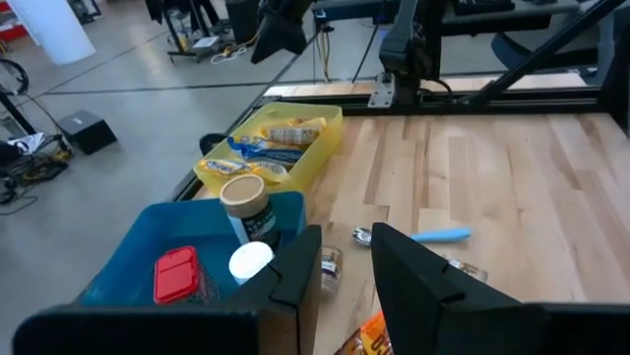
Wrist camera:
Prompt: Is the blue bin seen at (149,250) more in the foreground than the cup seen at (244,200)?
Response: nope

Prompt: Tell me how far into the scene the spot at (129,193) sits, measured from the camera. [m]
Response: 2.241

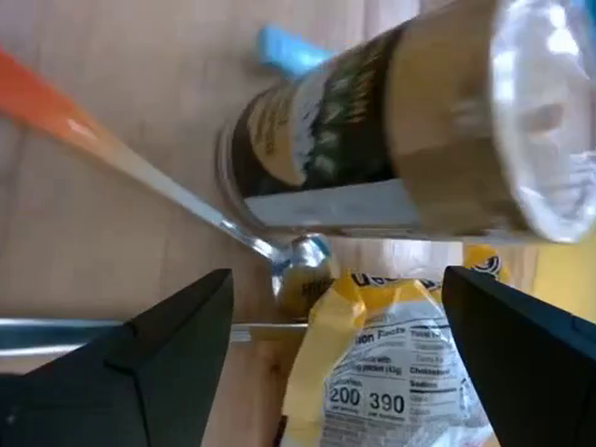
Prompt: Is the spot at (335,152) more in the foreground than the spot at (49,261)?
Response: yep

Prompt: Tell me how far into the scene the printed food packet seen at (392,371) sits, measured from the camera. [m]
Response: 0.138

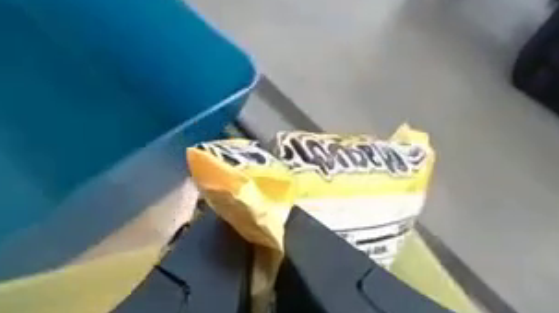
Prompt: Is the yellow snack bag seen at (325,179) more in the foreground than the spot at (500,56)?
Response: yep

Prompt: Tell me how far into the scene the spot at (487,8) sits, measured from the camera. [m]
Response: 2.904

